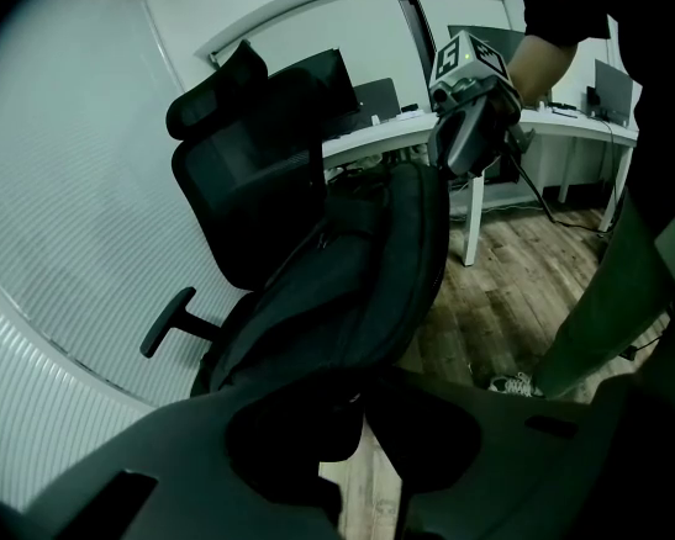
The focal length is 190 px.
Measured from the camera, the spot at column 202, row 211 is 53.4 centimeters away.
The depth of the spot at column 472, row 220 is 79.0 centimeters.
From the lens, the spot at column 296, row 164 is about 42.6 centimeters away.
As the crow flies, the spot at column 478, row 180 to the spot at column 202, row 211 is 108.7 centimeters.
In this image, the depth of the spot at column 394, row 132 is roughly 58.7 centimeters.
